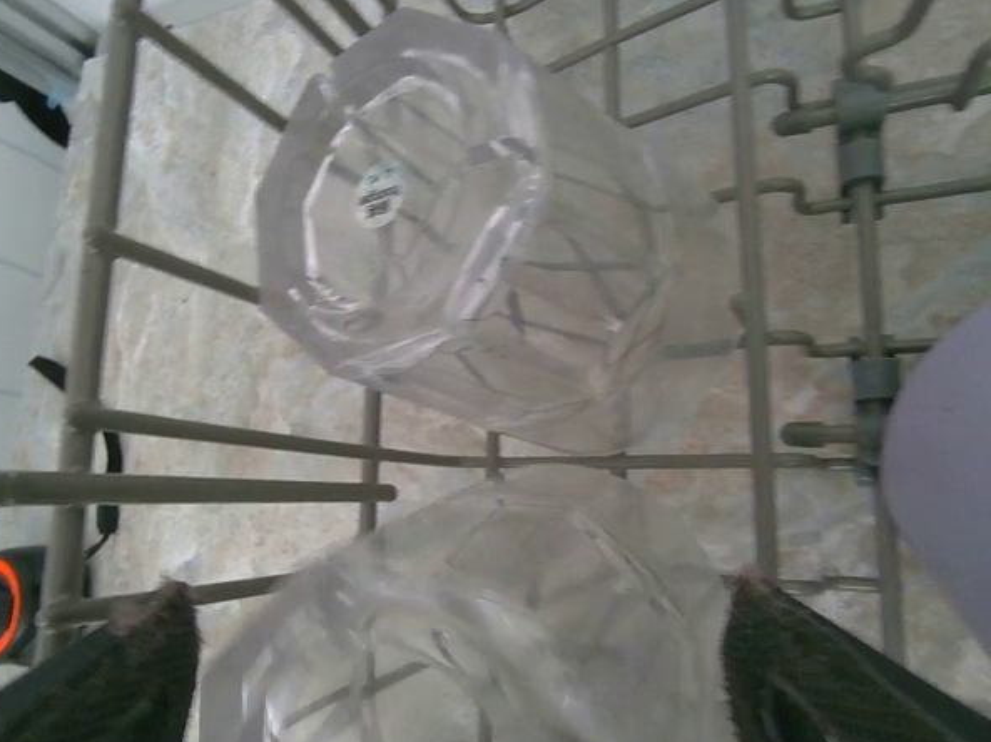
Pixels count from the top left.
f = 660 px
TCP to the dish rack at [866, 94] along tool axis ... 11.1 centimeters
side shift to align with the dish rack ... right 10.3 centimeters
Image vertical correction to aim the gripper at the dish rack ... up
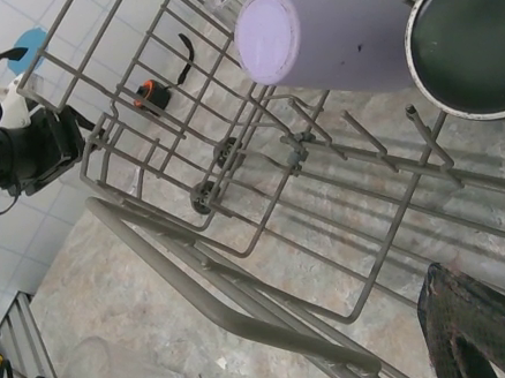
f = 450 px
TCP to the black mug along tool axis ... 13.4 centimeters
side shift to align with the black mug ... right 13.0 centimeters
Image vertical correction to aim the gripper at the black mug ... up
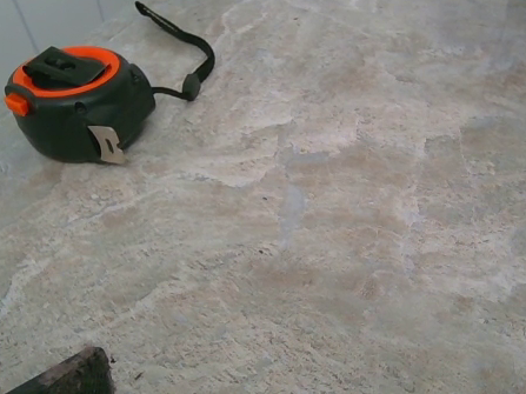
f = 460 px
TCP to the dark tape measure along tool axis ... 12.2 centimeters
side shift to align with the dark tape measure ... left 10.5 centimeters
Image vertical correction to aim the gripper at the dark tape measure ... up
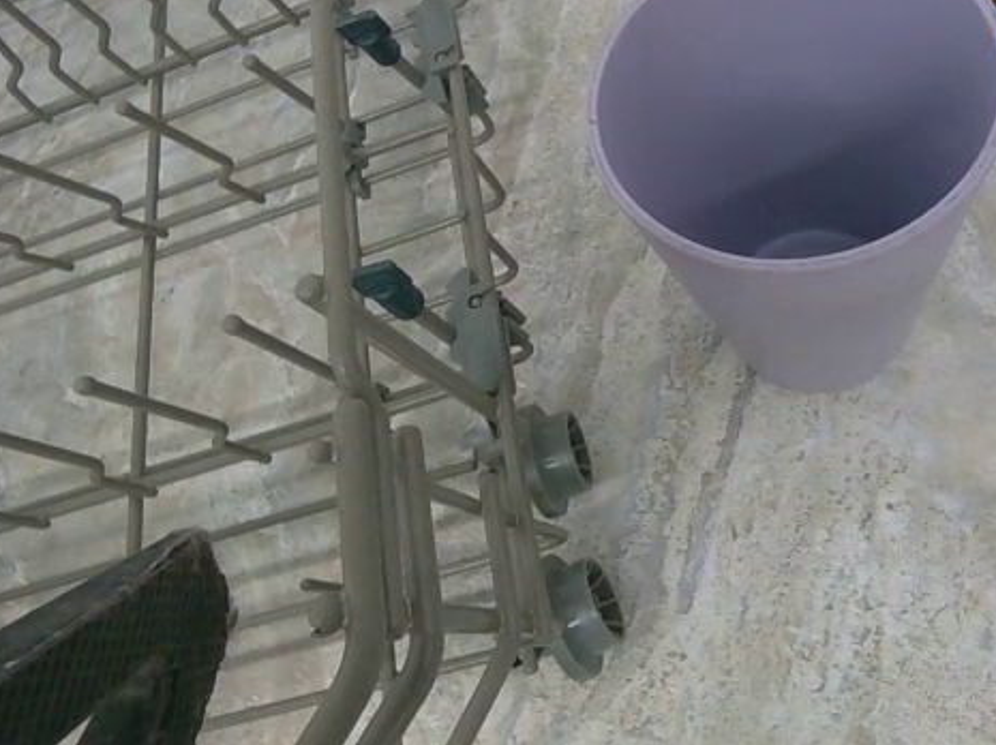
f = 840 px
TCP to the opaque lavender tumbler along tool axis ... 15.9 centimeters
side shift to align with the dish rack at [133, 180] ... left 23.2 centimeters
Image vertical correction to aim the gripper at the opaque lavender tumbler ... up
